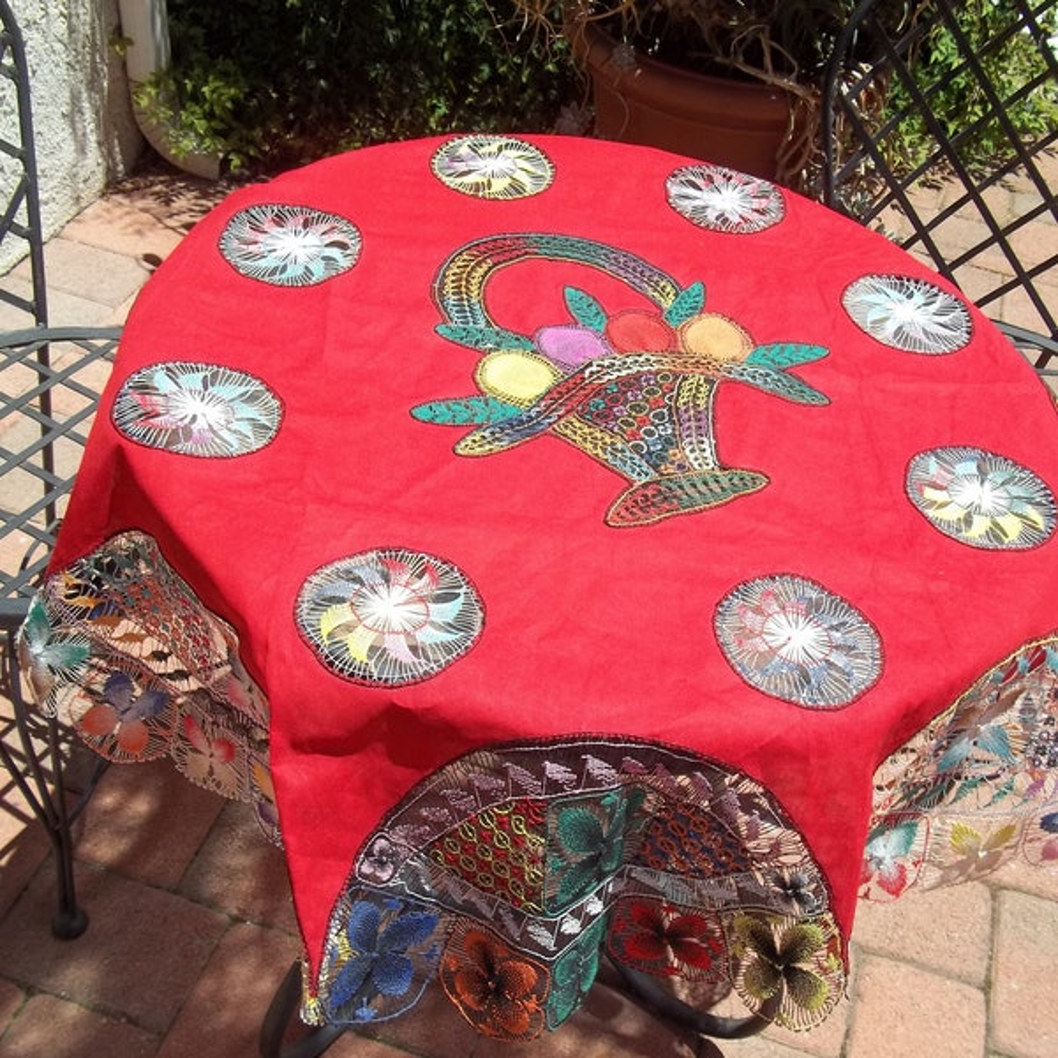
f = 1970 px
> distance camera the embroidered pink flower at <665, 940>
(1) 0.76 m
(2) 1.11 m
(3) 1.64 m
3
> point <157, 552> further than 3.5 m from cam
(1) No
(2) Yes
1
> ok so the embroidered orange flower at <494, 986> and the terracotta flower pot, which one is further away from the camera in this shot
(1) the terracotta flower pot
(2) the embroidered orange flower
1
